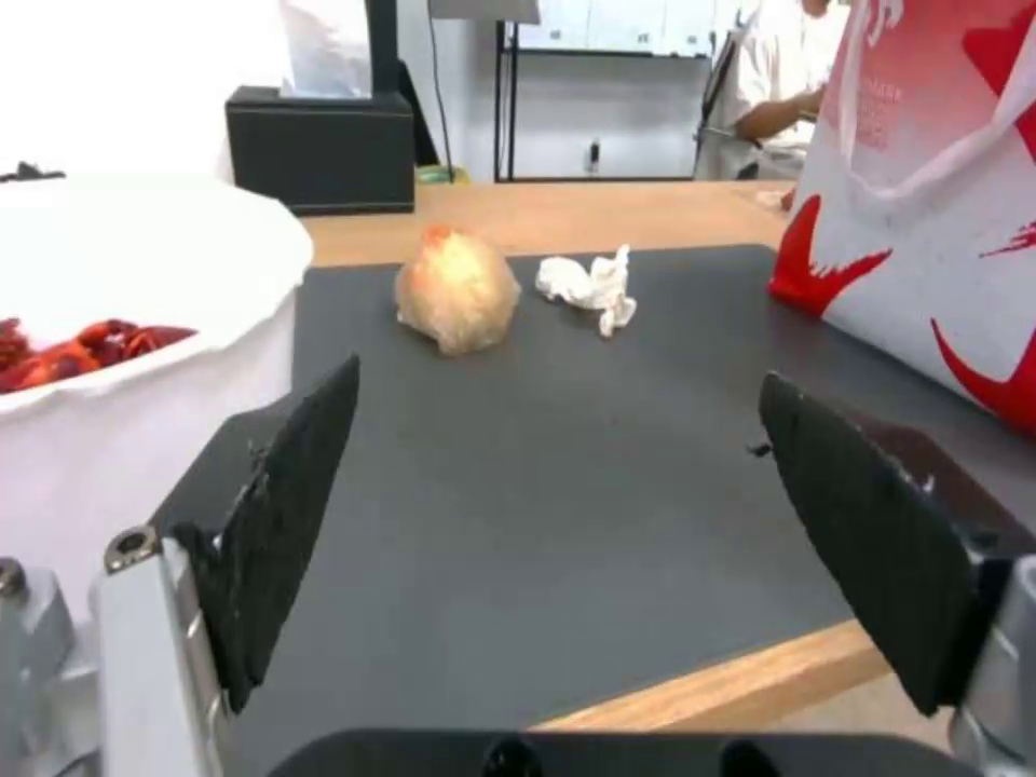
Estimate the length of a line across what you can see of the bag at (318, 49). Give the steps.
Real size ≈ 8.5 cm
Endpoints: (288, 50), (369, 49)
Size in pixels = √((369 - 288)² + (50 - 49)²) = 81 px
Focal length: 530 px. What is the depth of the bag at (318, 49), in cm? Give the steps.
Depth = focal length · real size / size in pixels = 530 · 8.5 / 81 = 55.6 cm
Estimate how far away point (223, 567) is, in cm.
7.6
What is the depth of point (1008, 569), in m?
0.072
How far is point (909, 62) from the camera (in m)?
0.345
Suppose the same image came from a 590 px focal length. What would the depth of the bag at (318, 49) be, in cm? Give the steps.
Depth = focal length · real size / size in pixels = 590 · 8.5 / 81 = 61.9 cm
